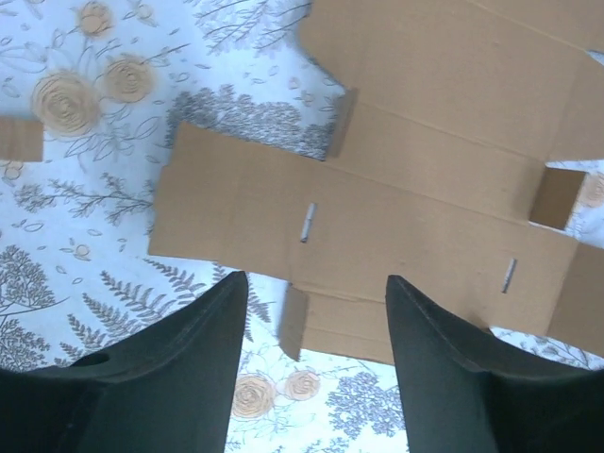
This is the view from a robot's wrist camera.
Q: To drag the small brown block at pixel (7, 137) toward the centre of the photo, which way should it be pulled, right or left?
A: right
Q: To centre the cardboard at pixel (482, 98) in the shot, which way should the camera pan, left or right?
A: right
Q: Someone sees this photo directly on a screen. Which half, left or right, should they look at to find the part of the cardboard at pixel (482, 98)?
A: right
